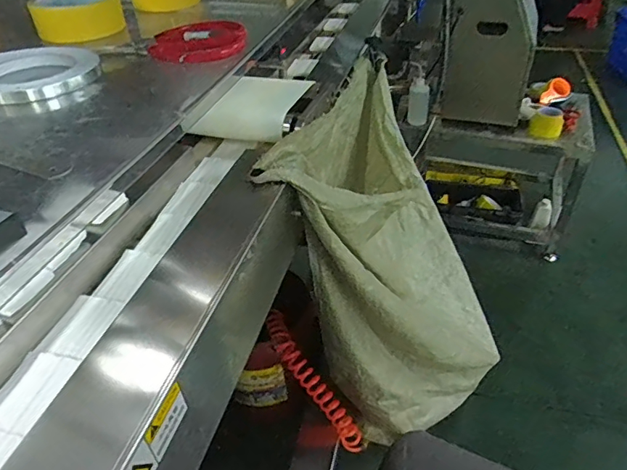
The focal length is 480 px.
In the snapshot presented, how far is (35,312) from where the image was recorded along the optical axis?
556mm

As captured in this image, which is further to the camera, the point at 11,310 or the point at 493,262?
the point at 493,262

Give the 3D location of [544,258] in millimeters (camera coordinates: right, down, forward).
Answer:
(882, 90, 1837)

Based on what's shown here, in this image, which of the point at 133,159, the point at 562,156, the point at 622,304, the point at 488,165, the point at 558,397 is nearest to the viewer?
the point at 133,159

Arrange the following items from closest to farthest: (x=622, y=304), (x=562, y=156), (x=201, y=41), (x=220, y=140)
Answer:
(x=201, y=41)
(x=220, y=140)
(x=562, y=156)
(x=622, y=304)

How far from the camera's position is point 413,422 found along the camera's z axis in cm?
119.5

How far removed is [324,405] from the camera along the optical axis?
1.19 m

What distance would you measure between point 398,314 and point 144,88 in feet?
2.23

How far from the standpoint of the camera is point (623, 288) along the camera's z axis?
178.0 cm

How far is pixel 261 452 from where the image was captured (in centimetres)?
127.5

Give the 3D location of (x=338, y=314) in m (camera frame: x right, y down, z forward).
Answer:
(0.049, 0.156, 0.947)

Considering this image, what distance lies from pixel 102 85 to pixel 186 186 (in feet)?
1.25

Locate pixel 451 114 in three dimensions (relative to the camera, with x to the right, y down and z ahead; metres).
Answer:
(0.484, -0.423, 1.685)

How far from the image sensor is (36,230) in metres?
0.29

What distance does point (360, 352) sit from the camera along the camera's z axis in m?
1.00

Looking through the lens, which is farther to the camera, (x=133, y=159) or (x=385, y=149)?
(x=385, y=149)

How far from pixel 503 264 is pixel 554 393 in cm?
66.8

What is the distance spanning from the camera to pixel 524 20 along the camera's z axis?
1408 millimetres

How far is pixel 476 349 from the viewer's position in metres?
1.25

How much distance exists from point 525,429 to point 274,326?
0.74 metres

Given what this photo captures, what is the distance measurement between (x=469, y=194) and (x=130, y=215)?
4.827 ft

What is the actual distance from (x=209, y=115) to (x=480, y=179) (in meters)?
1.44

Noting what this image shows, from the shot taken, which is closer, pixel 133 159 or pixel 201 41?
pixel 133 159
